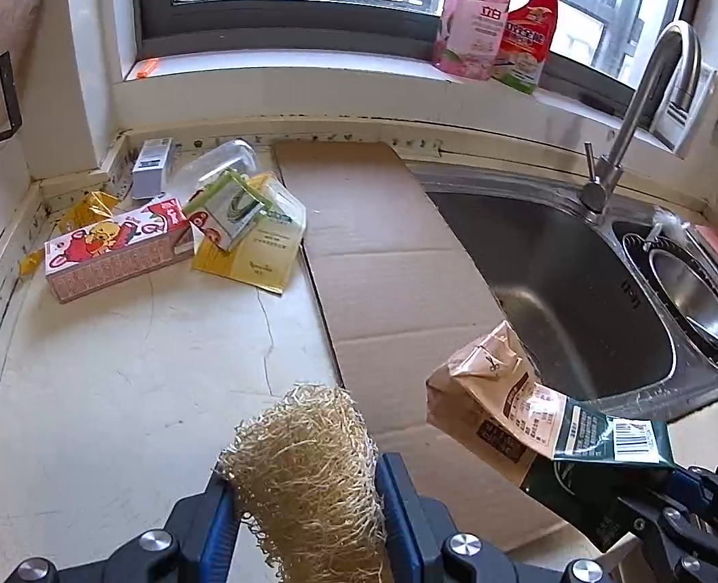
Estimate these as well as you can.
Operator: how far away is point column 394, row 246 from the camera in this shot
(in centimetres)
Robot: Looks like 40.3 cm.
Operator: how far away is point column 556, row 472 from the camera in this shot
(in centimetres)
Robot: Looks like 13.9 cm.
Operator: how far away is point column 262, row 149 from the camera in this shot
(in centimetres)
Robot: Looks like 51.9 cm.
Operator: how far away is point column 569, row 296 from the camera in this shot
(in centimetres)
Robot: Looks like 65.2 cm.
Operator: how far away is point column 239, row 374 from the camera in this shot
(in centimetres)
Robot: Looks like 28.5 cm.
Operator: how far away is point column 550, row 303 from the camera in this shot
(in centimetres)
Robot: Looks like 68.7 cm.
